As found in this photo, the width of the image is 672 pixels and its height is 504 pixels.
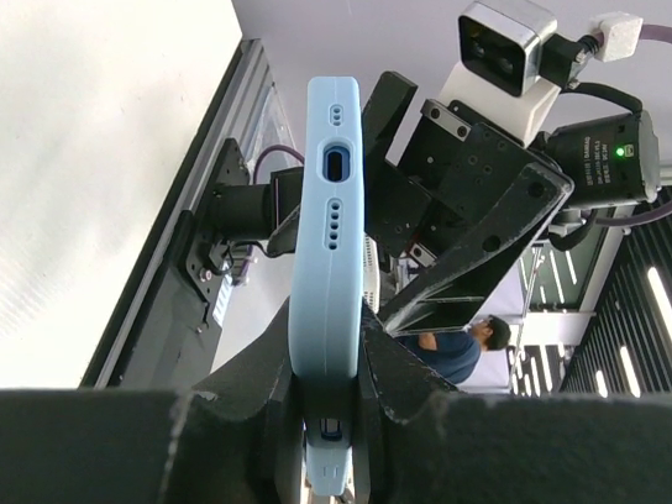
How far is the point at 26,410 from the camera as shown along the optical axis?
3.3 centimetres

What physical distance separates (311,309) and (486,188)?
0.207m

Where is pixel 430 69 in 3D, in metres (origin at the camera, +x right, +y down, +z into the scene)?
(0.141, -0.271, 0.717)

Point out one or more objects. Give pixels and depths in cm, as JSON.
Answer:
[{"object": "case", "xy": [326, 252], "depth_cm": 8.9}]

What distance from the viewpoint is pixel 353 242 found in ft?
0.296

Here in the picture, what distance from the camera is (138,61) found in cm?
40.9

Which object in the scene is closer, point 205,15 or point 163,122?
point 163,122

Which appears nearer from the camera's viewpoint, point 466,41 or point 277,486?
point 277,486

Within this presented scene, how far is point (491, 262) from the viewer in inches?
10.01

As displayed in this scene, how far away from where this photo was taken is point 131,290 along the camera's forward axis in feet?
1.316

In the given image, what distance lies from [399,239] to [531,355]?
4916 millimetres

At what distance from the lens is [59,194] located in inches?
12.52

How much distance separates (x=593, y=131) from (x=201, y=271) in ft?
1.194

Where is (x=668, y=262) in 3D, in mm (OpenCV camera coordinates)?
(2611, 83, 3772)

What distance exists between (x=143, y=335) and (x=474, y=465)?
1.363 ft

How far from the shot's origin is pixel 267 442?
0.060 metres

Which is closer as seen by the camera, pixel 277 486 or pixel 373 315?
pixel 277 486

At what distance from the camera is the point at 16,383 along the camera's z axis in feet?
0.924
